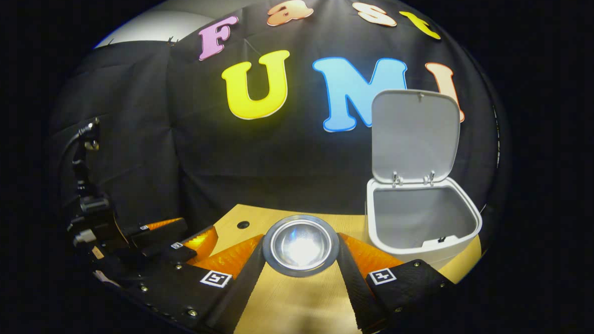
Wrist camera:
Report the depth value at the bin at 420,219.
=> 27.0 cm
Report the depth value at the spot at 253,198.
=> 68.2 cm
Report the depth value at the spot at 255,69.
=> 47.1 cm
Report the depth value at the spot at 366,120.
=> 45.3 cm
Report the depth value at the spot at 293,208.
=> 64.4 cm
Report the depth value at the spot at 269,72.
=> 45.7 cm
